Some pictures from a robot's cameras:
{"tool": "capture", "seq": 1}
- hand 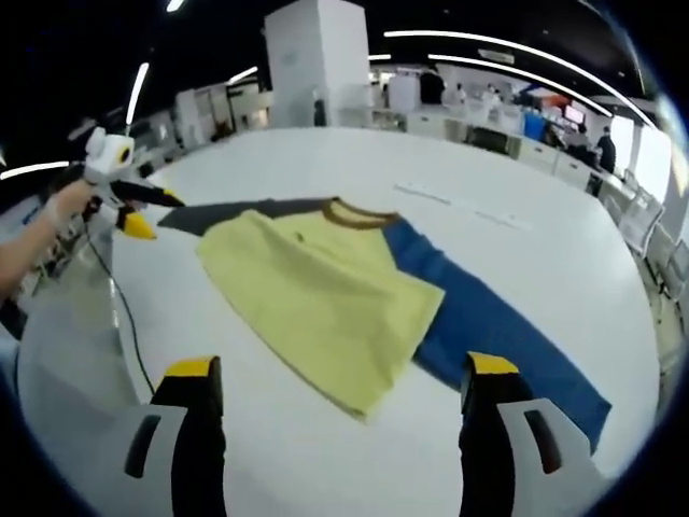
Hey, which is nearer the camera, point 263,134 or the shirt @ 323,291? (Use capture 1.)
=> the shirt @ 323,291
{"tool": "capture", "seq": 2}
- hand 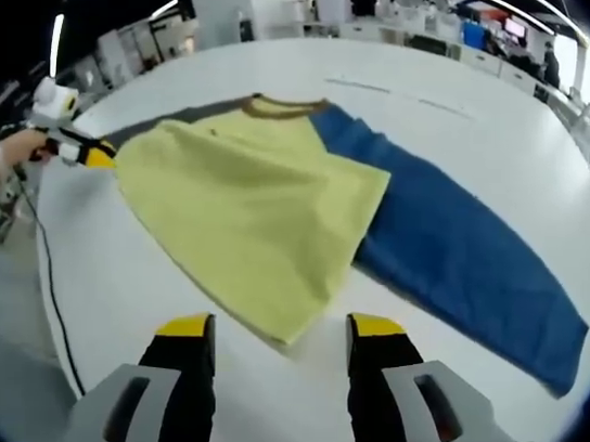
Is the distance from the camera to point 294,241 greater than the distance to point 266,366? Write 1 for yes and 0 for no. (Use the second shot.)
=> 1
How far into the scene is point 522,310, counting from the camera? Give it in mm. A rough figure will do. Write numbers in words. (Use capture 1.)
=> two hundred seven millimetres
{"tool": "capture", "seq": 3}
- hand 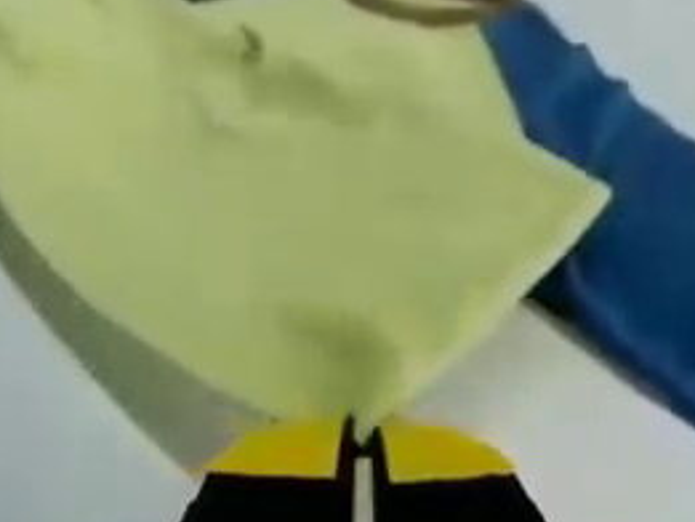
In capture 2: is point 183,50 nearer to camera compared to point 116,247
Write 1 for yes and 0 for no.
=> 0
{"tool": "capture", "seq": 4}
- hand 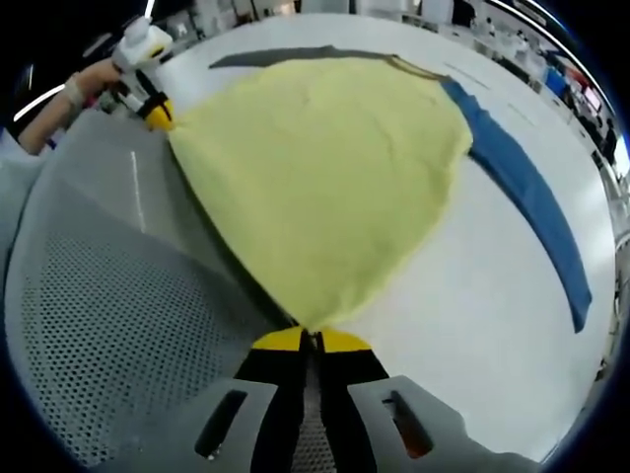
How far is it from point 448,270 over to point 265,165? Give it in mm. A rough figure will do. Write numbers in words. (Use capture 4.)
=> one hundred seventy-eight millimetres
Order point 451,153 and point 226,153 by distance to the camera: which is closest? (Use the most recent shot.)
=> point 451,153
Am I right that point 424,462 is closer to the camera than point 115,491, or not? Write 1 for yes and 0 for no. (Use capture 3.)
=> 1
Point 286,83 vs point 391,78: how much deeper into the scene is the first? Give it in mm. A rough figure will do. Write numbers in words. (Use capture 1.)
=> five hundred seventy-three millimetres
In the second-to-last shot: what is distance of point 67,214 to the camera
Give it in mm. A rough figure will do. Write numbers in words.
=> two hundred eighteen millimetres
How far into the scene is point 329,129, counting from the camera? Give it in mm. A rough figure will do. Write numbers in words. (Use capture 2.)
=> two hundred fifty-one millimetres
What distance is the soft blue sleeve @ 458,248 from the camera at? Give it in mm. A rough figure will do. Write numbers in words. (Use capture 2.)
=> one hundred forty-two millimetres
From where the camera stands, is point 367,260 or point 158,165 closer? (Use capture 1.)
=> point 367,260
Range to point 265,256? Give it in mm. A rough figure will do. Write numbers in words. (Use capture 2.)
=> one hundred fifty-nine millimetres
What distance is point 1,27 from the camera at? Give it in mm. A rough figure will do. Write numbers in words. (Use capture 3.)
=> two hundred sixty-four millimetres
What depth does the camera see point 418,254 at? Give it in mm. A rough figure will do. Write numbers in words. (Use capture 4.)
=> one hundred thirty-seven millimetres
